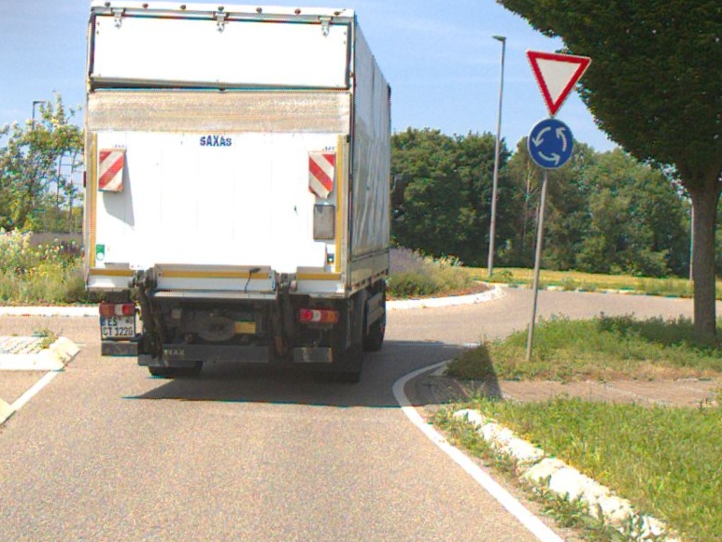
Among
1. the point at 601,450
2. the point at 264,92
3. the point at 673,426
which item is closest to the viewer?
the point at 601,450

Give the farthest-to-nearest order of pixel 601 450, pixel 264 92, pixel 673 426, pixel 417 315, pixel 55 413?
pixel 417 315 > pixel 264 92 > pixel 55 413 > pixel 673 426 > pixel 601 450

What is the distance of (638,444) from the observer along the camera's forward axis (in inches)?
409

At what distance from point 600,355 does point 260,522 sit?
1179 cm

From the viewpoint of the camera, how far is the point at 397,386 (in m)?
16.4

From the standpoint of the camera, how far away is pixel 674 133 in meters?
19.8

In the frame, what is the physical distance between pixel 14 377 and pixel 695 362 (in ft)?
27.6

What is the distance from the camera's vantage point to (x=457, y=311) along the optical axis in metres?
30.5

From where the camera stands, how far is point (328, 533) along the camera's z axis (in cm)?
795

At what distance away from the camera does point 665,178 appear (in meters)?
21.3

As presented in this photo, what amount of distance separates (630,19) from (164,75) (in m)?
8.35

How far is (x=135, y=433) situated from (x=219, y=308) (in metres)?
4.27

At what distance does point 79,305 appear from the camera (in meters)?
28.1

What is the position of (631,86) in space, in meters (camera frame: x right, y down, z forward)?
(3.44, -2.24, 19.45)

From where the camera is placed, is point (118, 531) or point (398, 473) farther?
point (398, 473)

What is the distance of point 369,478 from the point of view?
983cm

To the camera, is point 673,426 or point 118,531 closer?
point 118,531

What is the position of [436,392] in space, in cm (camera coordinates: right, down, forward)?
(78, 119, 1573)

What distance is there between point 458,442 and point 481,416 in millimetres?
989

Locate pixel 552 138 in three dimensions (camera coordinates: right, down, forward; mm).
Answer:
(2336, -1550, 18666)

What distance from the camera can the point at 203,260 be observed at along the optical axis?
1390 cm

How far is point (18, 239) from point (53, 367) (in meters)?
13.9

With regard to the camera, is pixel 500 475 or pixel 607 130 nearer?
pixel 500 475
